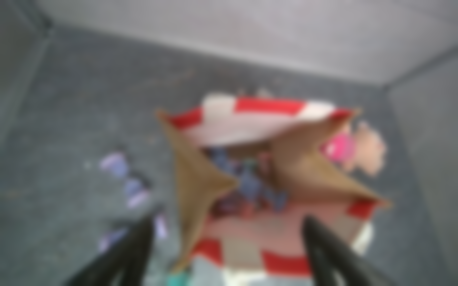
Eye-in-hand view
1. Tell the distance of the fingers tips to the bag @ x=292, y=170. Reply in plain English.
The straight-line distance between the gripper tips and the bag @ x=292, y=170 is 20.3 cm.
